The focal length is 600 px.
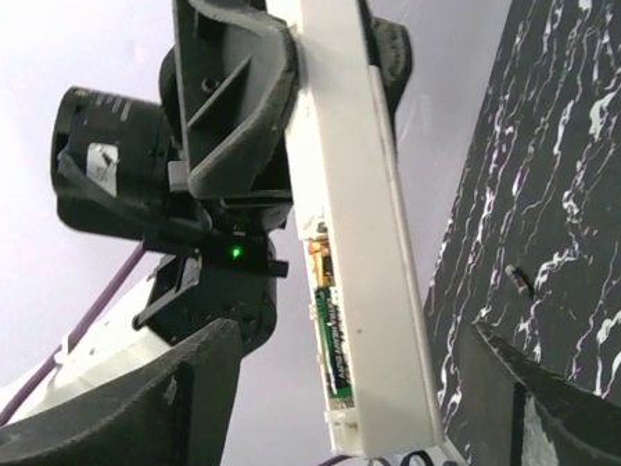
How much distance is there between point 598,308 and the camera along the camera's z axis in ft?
1.467

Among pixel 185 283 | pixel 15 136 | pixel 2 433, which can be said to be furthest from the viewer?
pixel 15 136

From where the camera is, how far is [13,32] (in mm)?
692

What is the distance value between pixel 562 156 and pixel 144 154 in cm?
40.1

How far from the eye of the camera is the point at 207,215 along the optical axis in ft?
1.093

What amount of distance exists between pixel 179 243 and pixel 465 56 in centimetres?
55.3

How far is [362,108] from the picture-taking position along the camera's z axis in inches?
6.13

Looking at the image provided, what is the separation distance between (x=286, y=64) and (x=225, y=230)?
189 mm

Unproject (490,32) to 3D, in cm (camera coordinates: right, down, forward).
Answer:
(23.0, -25.5, 75.6)

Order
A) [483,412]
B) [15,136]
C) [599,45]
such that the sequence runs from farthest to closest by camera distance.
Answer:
[15,136], [599,45], [483,412]

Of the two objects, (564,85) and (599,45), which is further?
(564,85)

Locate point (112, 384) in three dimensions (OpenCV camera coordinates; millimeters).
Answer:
(-32, 25, 102)

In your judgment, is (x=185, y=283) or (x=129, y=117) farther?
(x=185, y=283)

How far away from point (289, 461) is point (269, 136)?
2.410 feet

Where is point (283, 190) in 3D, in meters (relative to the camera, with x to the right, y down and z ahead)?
(-0.009, -0.016, 0.228)

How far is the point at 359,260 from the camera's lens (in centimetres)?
14.3

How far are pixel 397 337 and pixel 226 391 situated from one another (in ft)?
0.132

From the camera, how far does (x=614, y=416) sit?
0.080 meters

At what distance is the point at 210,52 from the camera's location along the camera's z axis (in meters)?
0.231

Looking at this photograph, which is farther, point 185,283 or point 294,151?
point 185,283

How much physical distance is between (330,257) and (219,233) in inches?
7.26

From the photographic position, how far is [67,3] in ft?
2.274

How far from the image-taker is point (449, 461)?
615mm
